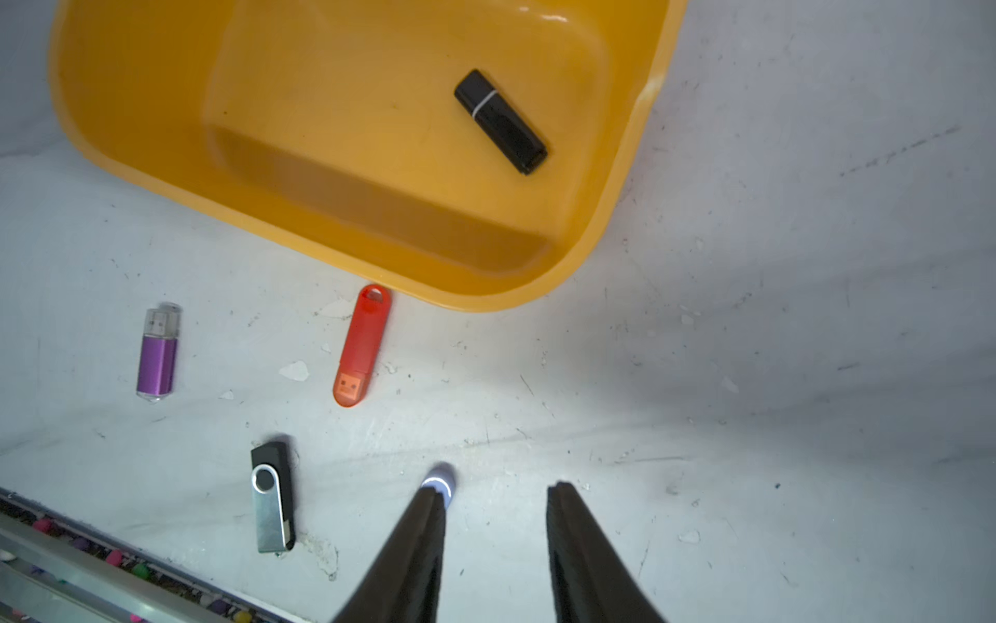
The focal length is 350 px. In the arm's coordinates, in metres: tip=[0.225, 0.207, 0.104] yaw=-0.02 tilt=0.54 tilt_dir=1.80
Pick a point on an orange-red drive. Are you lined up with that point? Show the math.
Orange-red drive: pixel (361, 347)
Where the gripper would land: (518, 419)
Offset right in the image ~ -0.086 m
Offset up in the image ~ 0.035 m
Image right, in the arm's axes = (cos(yaw), sin(yaw)) = (cos(-0.02), sin(-0.02)) = (1.000, -0.020)
Image up, in the arm's axes = (-sin(yaw), cos(yaw)) = (0.020, 1.000)
Move = offset right * image right + offset up * image up = -0.086 * (1.000, -0.020) + 0.035 * (0.020, 1.000) = (-0.085, 0.037) m
Target = tip + move = (0.225, 0.207) + (-0.085, 0.037) = (0.140, 0.244) m
Distance to move = sqrt((-0.085)**2 + 0.037**2) = 0.093 m
Lined up (within 0.02 m)? 0.093 >= 0.02, so no
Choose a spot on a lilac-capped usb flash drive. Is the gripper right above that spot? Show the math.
Lilac-capped usb flash drive: pixel (161, 334)
Where the gripper would land: (518, 419)
Offset right in the image ~ -0.214 m
Offset up in the image ~ 0.040 m
Image right, in the arm's axes = (cos(yaw), sin(yaw)) = (cos(-0.02), sin(-0.02)) = (1.000, -0.020)
Image up, in the arm's axes = (-sin(yaw), cos(yaw)) = (0.020, 1.000)
Move = offset right * image right + offset up * image up = -0.214 * (1.000, -0.020) + 0.040 * (0.020, 1.000) = (-0.213, 0.044) m
Target = tip + move = (0.225, 0.207) + (-0.213, 0.044) = (0.012, 0.251) m
Distance to move = sqrt((-0.213)**2 + 0.044**2) = 0.217 m
Lined up (within 0.02 m)? 0.217 >= 0.02, so no
